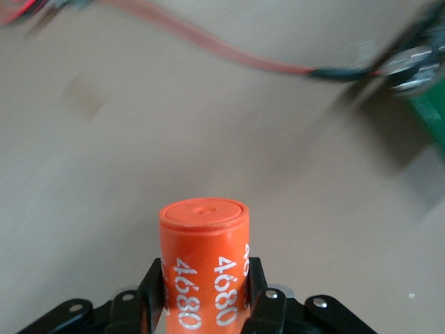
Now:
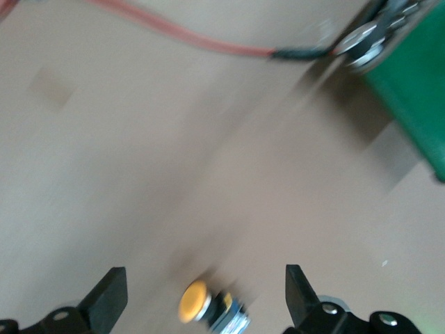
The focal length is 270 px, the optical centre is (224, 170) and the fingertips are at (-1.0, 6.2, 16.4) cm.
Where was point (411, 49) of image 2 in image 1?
out of view
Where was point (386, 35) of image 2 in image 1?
[436, 59]
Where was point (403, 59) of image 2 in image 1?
out of view
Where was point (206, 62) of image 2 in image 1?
[242, 77]
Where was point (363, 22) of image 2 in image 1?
[407, 45]
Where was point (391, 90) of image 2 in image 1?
[439, 117]
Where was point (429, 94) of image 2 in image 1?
out of view
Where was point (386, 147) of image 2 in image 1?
[421, 173]
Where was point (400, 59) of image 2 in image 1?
out of view
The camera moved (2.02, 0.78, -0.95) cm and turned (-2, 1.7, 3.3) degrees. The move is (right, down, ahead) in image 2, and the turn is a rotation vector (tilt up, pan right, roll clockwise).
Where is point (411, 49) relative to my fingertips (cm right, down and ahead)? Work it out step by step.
Match in image 1: out of view, so can't triangulate
Depth by eye ≈ 21.7 cm
Right of the camera ≈ 15.2 cm
Down from the camera ≈ -9.8 cm
Offset = (right, down, depth) - fingertips = (15.2, -9.8, 21.7) - (-1.0, 6.2, 16.4) = (16.2, -16.0, 5.3) cm
Between the fingers? no
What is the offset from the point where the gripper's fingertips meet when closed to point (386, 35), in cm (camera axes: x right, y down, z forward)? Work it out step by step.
Match in image 1: (436, 59)
Lens distortion: small
With the camera's turn undone = (436, 59) rotated by (2, -1.7, -3.3) degrees = (420, 39)
Parallax in x = 420 - 386 = 34 px
Pixels from centre = 420 - 224 = 196 px
Depth = (focal length * move right - pixels from centre * move ahead) / parallax = (270 * 2.02 - 196 * (-0.95)) / 34 = (545.4 - (-186.2)) / 34 = 731.6 / 34 = 21.5 cm
Right of the camera ≈ 13.0 cm
Down from the camera ≈ -10.9 cm
Offset = (right, down, depth) - fingertips = (13.0, -10.9, 21.5) - (-1.0, 6.2, 16.4) = (14.0, -17.1, 5.1) cm
Between the fingers? no
